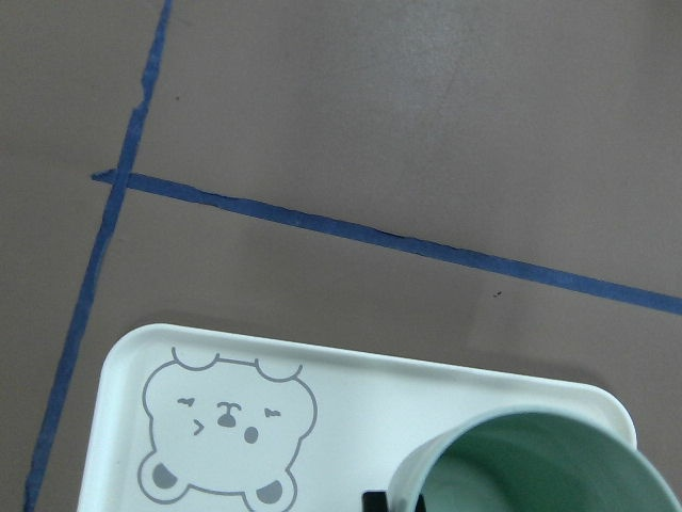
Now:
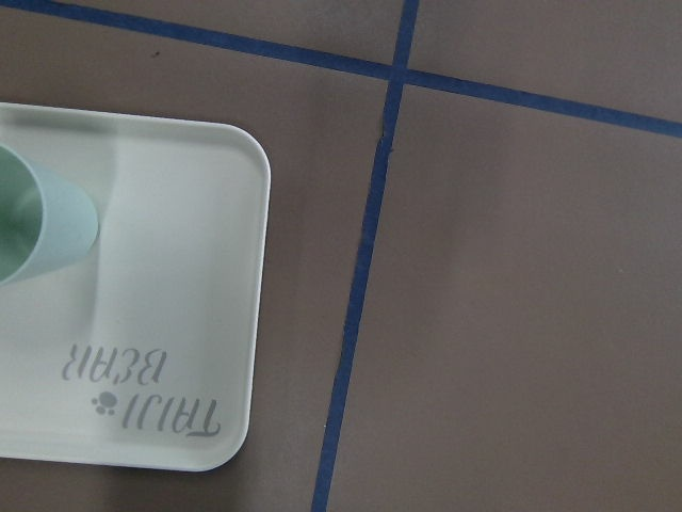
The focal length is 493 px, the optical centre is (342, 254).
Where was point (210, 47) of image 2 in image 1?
[556, 288]
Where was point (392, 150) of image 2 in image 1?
out of view
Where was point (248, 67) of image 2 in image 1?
[597, 312]
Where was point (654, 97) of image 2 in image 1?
out of view
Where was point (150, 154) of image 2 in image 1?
[492, 405]
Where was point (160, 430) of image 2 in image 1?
out of view
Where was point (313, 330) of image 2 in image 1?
out of view
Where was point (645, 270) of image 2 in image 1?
out of view
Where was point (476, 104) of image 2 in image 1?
out of view
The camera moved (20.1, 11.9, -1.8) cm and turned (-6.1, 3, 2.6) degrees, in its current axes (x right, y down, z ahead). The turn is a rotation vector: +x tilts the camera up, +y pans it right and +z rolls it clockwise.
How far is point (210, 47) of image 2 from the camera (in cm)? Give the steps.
Match in image 1: (556, 288)
Lens distortion: small
Corrected for the turn = (556, 288) rotated by (6.1, -3, -2.6) degrees = (526, 226)
Shift in x = 526 - 210 = 316 px
Pixels from centre = 526 - 342 = 184 px
Depth = (focal length · move right - pixels from centre · move ahead) / shift = (493 · 20.1 - 184 · (-1.8)) / 316 = (9909.3 - (-331.2)) / 316 = 10240.5 / 316 = 32.4 cm
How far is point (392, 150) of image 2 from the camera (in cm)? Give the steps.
Match in image 1: out of view, so can't triangulate
Estimated depth ≈ 33.2 cm
